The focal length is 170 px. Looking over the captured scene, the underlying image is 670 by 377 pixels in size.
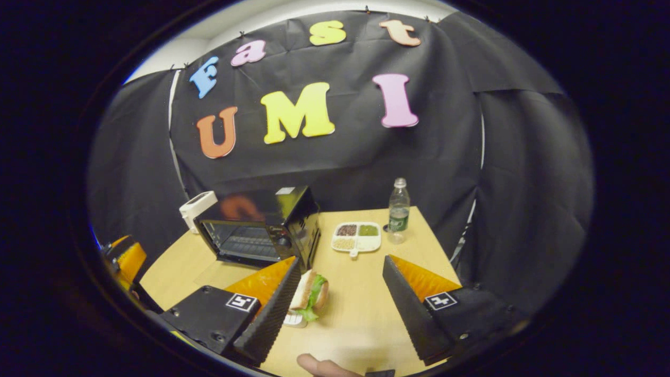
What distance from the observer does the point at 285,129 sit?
74.4 cm

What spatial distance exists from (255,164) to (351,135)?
51.6 centimetres

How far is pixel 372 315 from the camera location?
258 millimetres

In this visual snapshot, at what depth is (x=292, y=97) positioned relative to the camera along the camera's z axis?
26.93 inches

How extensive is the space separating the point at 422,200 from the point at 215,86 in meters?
1.40

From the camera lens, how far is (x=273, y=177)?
32.71 inches

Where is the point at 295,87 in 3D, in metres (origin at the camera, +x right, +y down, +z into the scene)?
(-0.185, -0.544, 0.666)

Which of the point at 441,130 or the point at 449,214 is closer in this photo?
the point at 441,130

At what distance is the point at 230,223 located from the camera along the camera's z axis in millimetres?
365

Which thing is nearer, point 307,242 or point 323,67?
point 307,242

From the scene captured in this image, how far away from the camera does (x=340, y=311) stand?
27.7 centimetres

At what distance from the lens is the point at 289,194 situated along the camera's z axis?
492 millimetres

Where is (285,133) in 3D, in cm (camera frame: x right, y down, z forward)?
(-23.3, -29.7, 74.9)

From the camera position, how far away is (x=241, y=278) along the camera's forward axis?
1.232 feet

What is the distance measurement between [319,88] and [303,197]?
1.916 ft

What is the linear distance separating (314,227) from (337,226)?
0.12 m

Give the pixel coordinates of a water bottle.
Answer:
(399,210)
